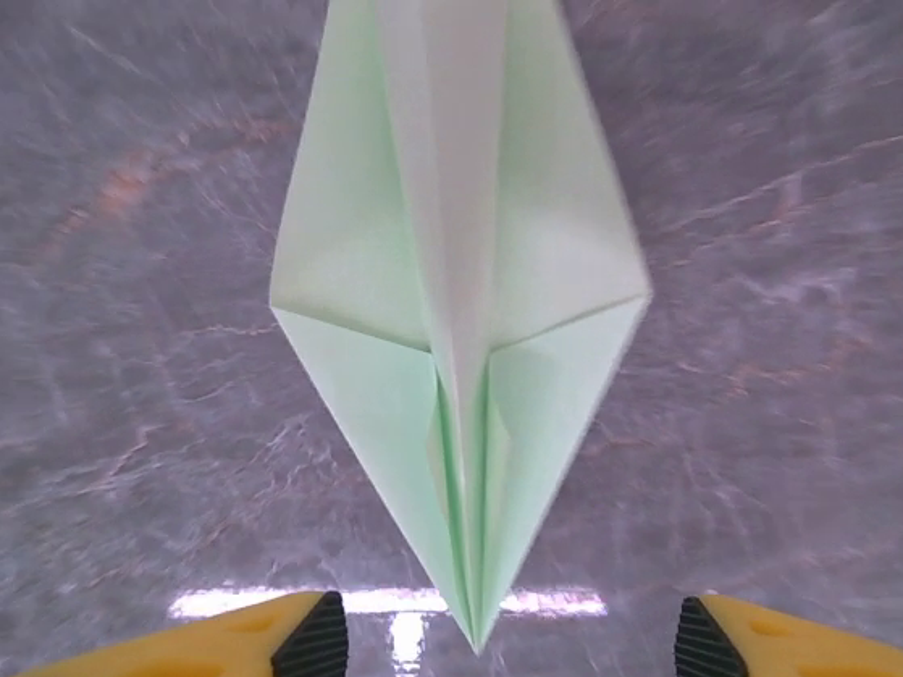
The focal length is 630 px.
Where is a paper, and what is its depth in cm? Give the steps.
Position in the image: (462, 290)
Endpoints: (301, 359), (639, 250)
Size in the image = sqrt((639 - 301)^2 + (359 - 250)^2) = 355 px
Actual size ≈ 10.4 cm
Distance = focal length * actual size / size in the image = 630 * 10.4 / 355 = 18.5 cm
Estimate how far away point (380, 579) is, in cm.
20.7
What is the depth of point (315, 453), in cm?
19.9
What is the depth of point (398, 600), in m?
0.209
